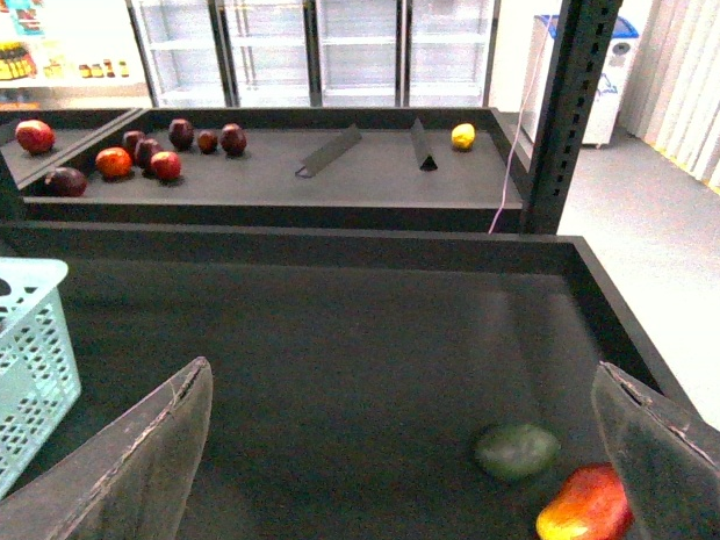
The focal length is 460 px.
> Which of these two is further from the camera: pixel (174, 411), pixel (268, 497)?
pixel (268, 497)
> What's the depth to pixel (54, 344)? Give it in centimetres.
Estimated at 53.2cm.
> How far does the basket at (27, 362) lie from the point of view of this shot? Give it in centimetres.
Its depth is about 50.9cm.
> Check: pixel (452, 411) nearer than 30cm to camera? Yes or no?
No
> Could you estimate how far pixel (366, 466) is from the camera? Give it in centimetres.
Its depth is about 53.2cm.
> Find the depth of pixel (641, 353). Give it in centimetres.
It's 60.4cm away.
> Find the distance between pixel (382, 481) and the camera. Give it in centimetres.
About 51.6cm from the camera.
